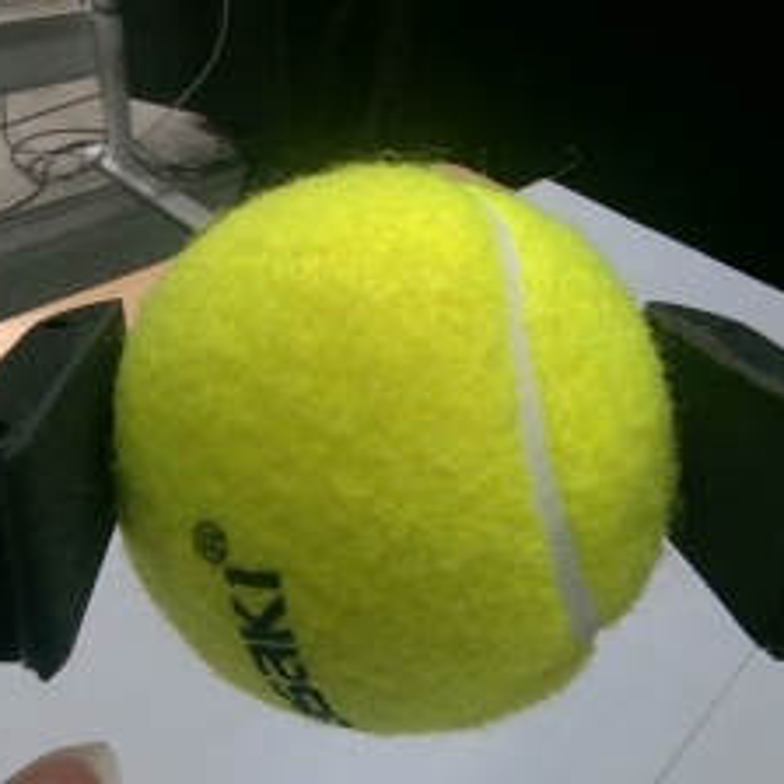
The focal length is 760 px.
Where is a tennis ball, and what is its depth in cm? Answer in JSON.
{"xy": [397, 470], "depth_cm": 7.4}
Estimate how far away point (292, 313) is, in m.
0.077
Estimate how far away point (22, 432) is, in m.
0.077
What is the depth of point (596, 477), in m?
0.078
